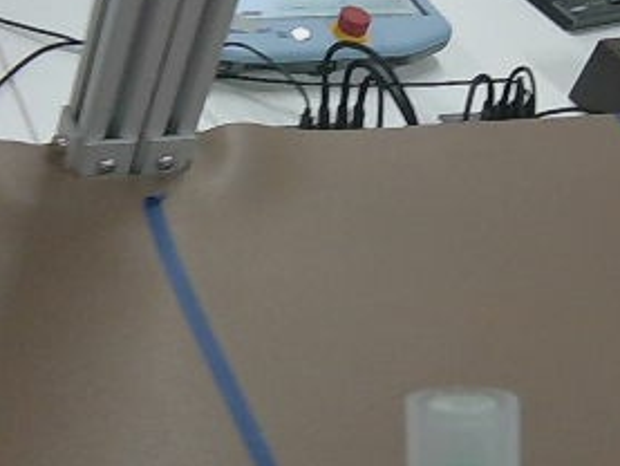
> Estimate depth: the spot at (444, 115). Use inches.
About 35.0 in
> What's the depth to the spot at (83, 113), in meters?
About 0.523 m
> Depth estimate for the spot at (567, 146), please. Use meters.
About 0.724 m
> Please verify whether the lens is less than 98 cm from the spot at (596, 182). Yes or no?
Yes
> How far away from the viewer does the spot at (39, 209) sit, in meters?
About 0.522 m
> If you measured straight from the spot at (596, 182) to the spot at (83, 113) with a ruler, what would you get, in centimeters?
About 35.7 cm
